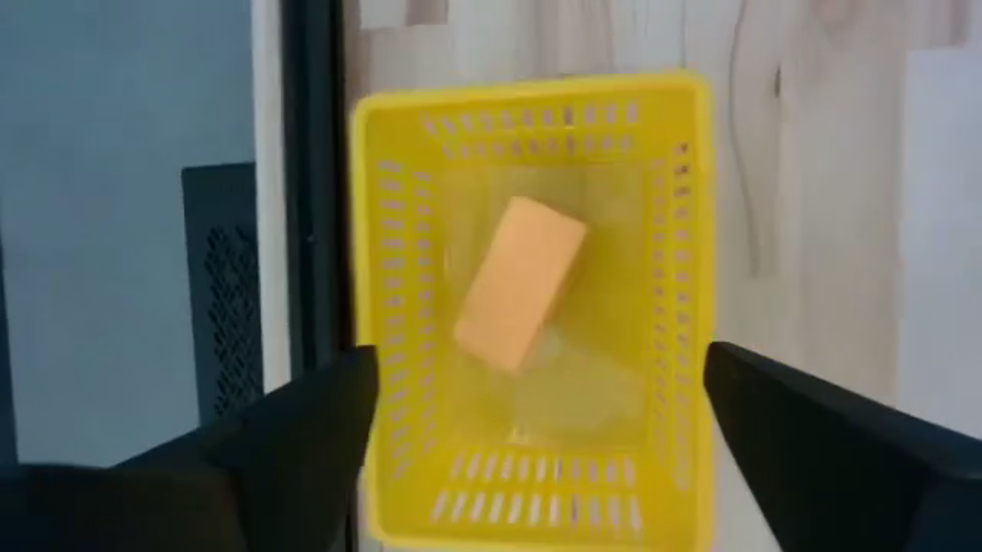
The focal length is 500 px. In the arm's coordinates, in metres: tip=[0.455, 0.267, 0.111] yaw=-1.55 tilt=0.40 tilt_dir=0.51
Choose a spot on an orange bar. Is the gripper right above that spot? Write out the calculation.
Orange bar: at (520, 284)
Where the gripper would land: (567, 326)
Gap right in the picture ≈ -0.016 m
Gap up in the picture ≈ 0.017 m
Picture right, in the arm's axes = (cos(yaw), sin(yaw)) = (cos(-1.55), sin(-1.55)) = (0.021, -1.000)
Picture up, in the arm's axes = (-sin(yaw), cos(yaw)) = (1.000, 0.021)
Move = gap right × picture right + gap up × picture up = -0.016 × (0.021, -1.000) + 0.017 × (1.000, 0.021) = (0.017, 0.016) m
Goal = tip + move = (0.455, 0.267) + (0.017, 0.016) = (0.472, 0.283) m
Distance to move = √(0.017² + 0.016²) = 0.023 m
Lined up (within 0.02 m)? 0.023 ≥ 0.02, so no
